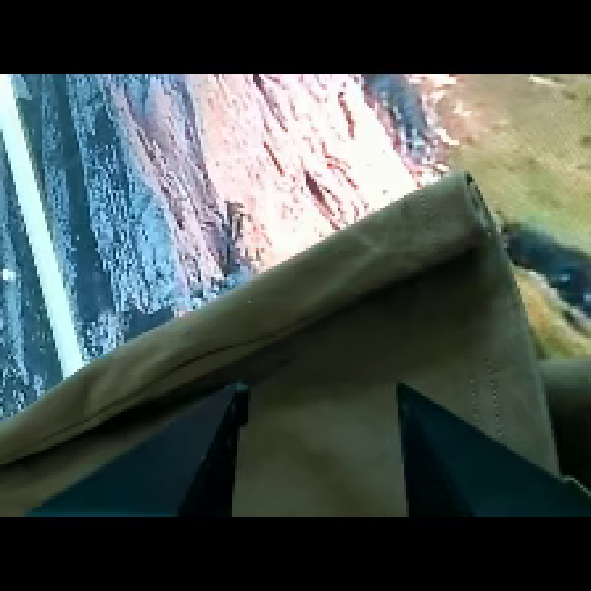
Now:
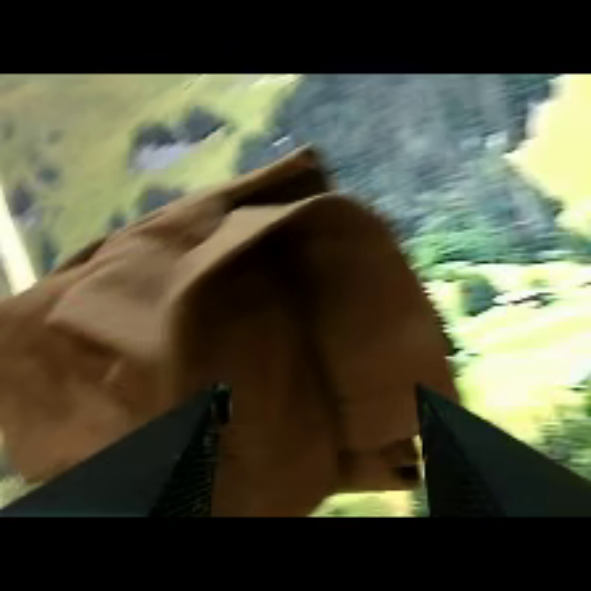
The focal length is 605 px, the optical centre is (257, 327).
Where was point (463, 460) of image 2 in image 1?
on the gripper
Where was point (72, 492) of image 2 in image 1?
on the gripper
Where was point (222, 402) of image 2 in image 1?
on the gripper
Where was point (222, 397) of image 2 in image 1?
on the gripper
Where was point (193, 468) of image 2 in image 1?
on the gripper
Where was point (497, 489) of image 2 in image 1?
on the gripper
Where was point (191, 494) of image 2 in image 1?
on the gripper
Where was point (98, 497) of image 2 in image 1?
on the gripper
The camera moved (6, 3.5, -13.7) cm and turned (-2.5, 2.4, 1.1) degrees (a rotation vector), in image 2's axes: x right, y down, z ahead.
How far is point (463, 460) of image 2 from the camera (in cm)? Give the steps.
Match in image 1: it moves with the camera, so can't triangulate
Depth by eye ≈ 12.5 cm
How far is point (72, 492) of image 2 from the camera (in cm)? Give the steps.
Match in image 1: it moves with the camera, so can't triangulate
Depth by eye ≈ 10.5 cm
